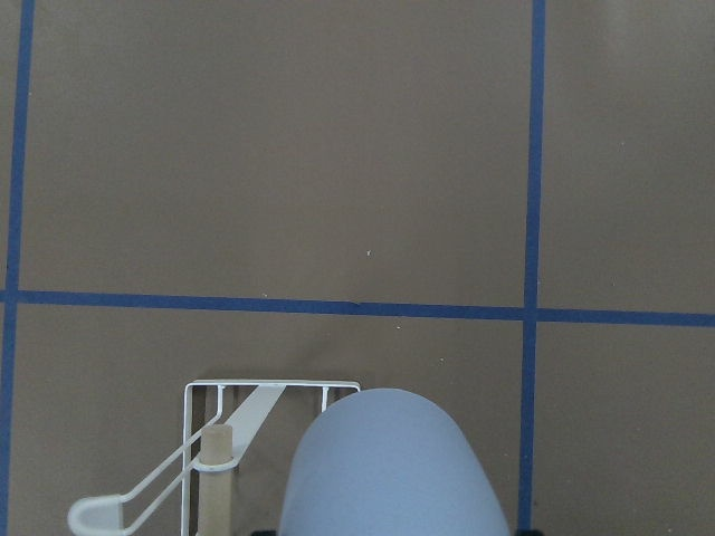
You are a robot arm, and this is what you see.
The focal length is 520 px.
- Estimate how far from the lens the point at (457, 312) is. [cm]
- Approx. 40.3cm.
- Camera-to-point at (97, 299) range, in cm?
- Approx. 40.7cm.
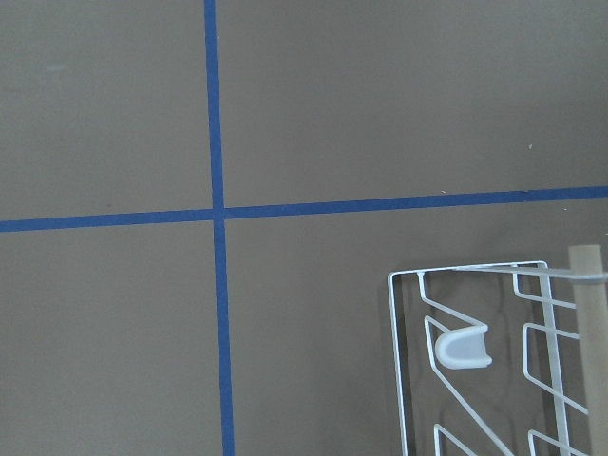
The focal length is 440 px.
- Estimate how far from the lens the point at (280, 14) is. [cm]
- Approx. 40.6cm.
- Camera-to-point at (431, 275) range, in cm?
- Approx. 38.2cm.
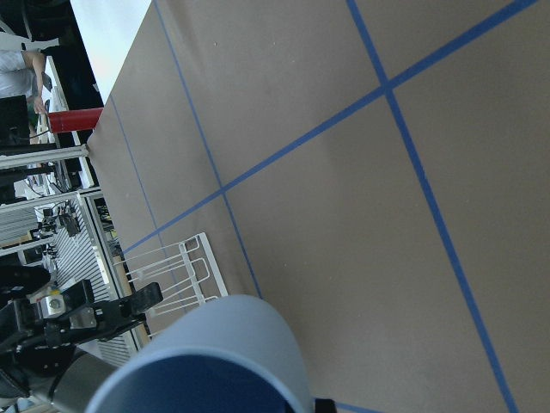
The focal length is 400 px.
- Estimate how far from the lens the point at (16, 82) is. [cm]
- Approx. 250.4cm.
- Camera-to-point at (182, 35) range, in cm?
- Approx. 71.1cm.
